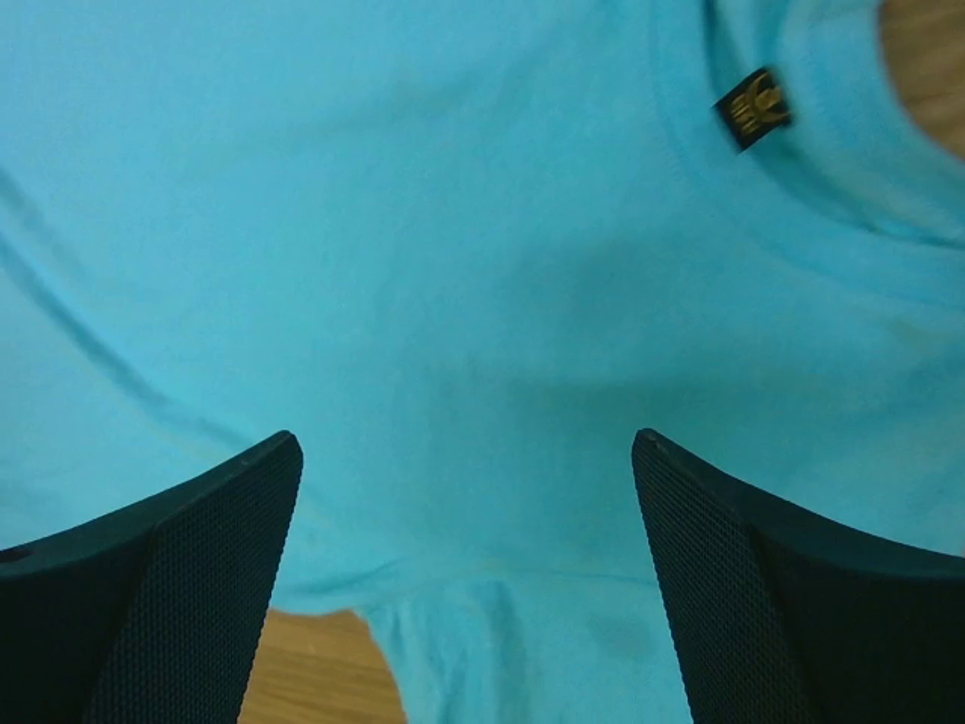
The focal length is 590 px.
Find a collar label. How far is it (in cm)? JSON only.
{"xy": [750, 106], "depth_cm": 15.3}
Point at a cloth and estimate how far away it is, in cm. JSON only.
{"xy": [453, 227], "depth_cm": 22.4}
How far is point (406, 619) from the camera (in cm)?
26.9
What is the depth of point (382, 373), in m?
0.249
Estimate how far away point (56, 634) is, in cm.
6.6
